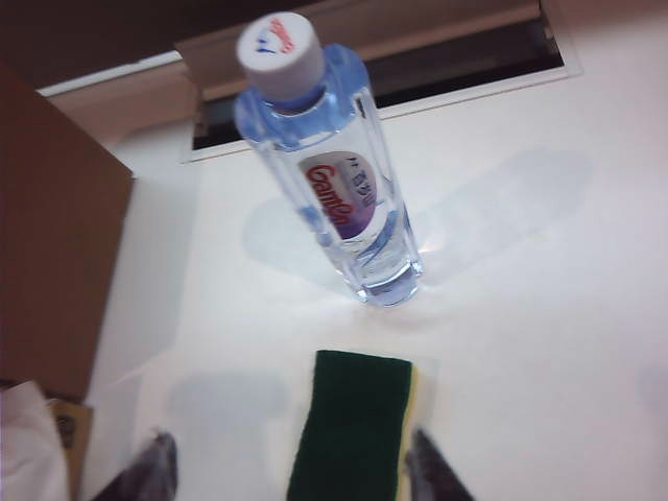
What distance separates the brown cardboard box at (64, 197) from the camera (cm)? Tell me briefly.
The brown cardboard box at (64, 197) sits about 41.2 cm away.
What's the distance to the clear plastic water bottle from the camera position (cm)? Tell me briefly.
Maybe 19.5 cm.
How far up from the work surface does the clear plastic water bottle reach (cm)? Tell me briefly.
It's 23.7 cm tall.
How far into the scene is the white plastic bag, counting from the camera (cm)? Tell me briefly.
I'd say 33.2 cm.
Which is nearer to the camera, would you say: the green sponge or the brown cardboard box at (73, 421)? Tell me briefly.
The green sponge is in front.
